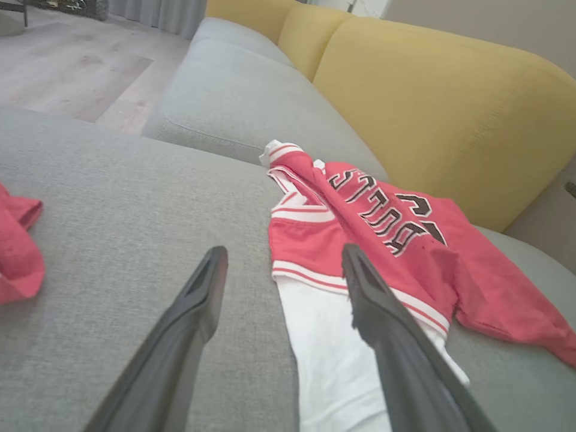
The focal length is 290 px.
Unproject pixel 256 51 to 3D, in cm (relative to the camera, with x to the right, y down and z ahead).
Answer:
(-15.6, -81.5, 147.0)

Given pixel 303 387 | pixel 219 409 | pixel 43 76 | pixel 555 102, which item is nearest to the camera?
pixel 219 409

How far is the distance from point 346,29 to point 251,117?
0.965 meters

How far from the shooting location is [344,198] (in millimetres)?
374

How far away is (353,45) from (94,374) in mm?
1321

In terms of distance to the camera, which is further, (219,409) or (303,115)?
(303,115)

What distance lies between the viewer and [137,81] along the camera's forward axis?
158.1cm

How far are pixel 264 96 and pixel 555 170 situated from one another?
0.708 m

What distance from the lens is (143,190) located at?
27.3cm

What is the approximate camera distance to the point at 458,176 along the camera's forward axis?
64.1cm

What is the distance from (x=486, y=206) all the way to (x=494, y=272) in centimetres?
44.0

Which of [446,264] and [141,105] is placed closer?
[446,264]

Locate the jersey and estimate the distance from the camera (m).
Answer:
[462,282], 0.262 m

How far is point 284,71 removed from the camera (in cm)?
119.1

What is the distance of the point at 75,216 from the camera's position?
220 mm

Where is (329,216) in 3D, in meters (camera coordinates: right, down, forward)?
(0.045, 0.000, 0.319)

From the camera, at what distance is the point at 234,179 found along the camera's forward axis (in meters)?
0.355

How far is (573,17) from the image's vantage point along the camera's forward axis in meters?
0.732
